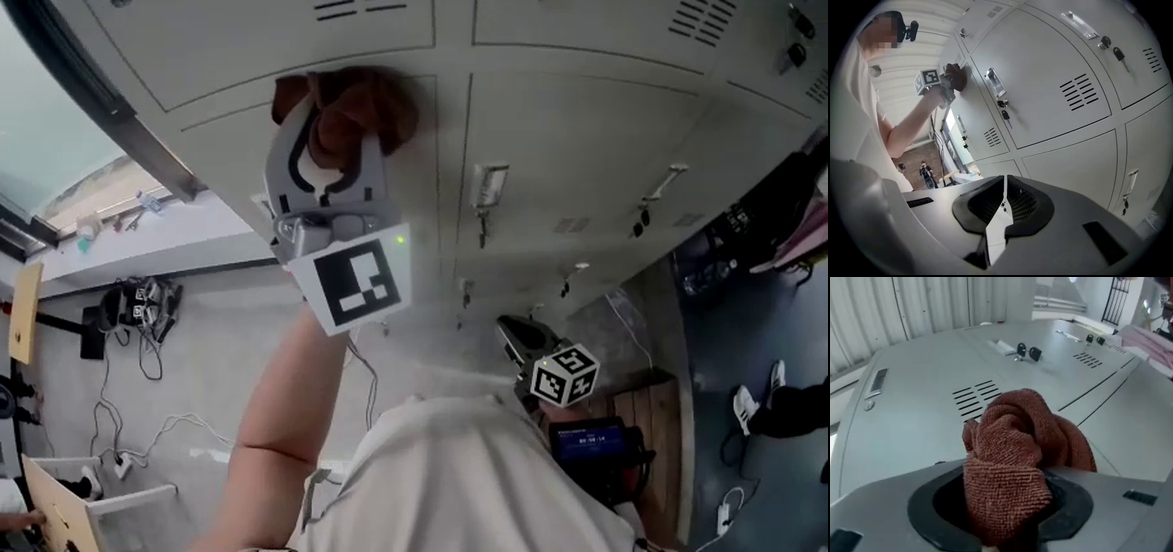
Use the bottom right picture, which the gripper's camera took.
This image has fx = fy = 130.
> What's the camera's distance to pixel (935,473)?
7.3cm
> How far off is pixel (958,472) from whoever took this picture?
7.8cm
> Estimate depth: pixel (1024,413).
8.8cm
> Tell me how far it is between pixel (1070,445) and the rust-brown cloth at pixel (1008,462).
6.0cm
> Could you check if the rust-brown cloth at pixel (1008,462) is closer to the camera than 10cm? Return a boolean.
True
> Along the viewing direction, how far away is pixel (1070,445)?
10.1cm
